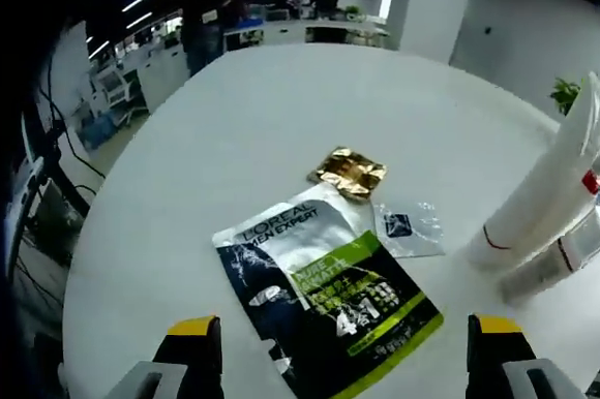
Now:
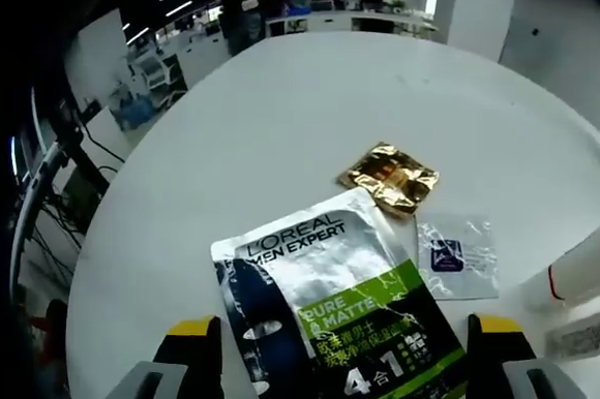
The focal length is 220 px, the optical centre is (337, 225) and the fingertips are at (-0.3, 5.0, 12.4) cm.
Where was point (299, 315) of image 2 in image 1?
[292, 278]
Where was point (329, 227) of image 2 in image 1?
[306, 213]
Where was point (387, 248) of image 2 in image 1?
[351, 224]
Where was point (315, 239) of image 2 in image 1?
[296, 222]
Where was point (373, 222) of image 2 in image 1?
[339, 207]
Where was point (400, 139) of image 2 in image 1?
[355, 141]
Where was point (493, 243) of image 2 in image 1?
[436, 215]
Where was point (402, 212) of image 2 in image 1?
[360, 197]
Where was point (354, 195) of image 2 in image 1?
[321, 188]
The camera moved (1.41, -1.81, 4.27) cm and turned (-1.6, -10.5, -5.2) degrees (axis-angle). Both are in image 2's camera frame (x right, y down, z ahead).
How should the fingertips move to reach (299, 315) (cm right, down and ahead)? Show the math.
Same point in image 1: (292, 278)
Lens distortion: too large to triangulate
Depth by eye ≈ 11.4 cm
Right of the camera ≈ -2.1 cm
Down from the camera ≈ 5.0 cm
Offset = (right, down, depth) - fingertips = (-2.1, 5.0, 11.4) - (-0.3, 5.0, 12.4) = (-1.8, 0.0, -1.0) cm
If I closed now, would that point be between the fingertips? yes
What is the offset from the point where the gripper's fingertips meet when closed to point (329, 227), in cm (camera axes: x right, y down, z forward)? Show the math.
Same point in image 1: (306, 213)
Lens distortion: small
Corrected for the turn = (306, 213) rotated by (1.6, 10.5, 5.2) degrees = (348, 206)
Disparity in y = 206 - 227 = -21 px
Pixels from centre = 206 - 225 = -19 px
Depth = (focal length · move down - pixels from centre · move ahead) / disparity = (220 · (-1.81) - (-19) · 4.27) / (-21) = (-398.2 - (-81.13)) / (-21) = -317.07 / (-21) = 15.1 cm
Right of the camera = (x - centre x) · depth / focal length = (329 - 337) · 15.1 / 220 = -0.5 cm
Down from the camera = (y - centre y) · depth / focal length = (227 - 225) · 15.1 / 220 = 0.1 cm
Offset = (right, down, depth) - fingertips = (-0.5, 0.1, 15.1) - (-0.3, 5.0, 12.4) = (-0.2, -4.9, 2.7) cm
If I closed now, would that point be between the fingertips? no
